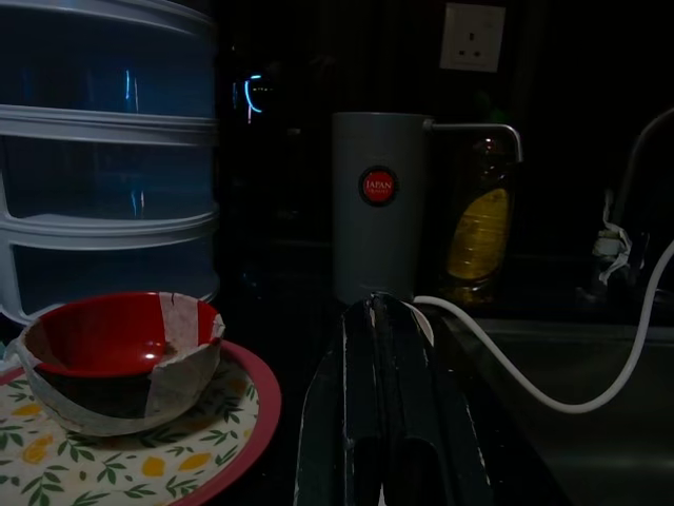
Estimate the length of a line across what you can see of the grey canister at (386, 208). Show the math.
Physical size ≈ 10.9 cm
Opposite edges: (333, 208), (422, 208)
Apparent size = 422 - 333 = 89 px
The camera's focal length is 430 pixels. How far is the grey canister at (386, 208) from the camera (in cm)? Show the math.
Depth = focal length · physical size / apparent size = 430 · 10.9 / 89 = 52.7 cm
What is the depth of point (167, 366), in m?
0.248
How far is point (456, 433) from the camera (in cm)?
6.7
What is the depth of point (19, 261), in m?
0.404
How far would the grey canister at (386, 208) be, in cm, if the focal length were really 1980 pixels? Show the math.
Depth = focal length · physical size / apparent size = 1980 · 10.9 / 89 = 242.5 cm
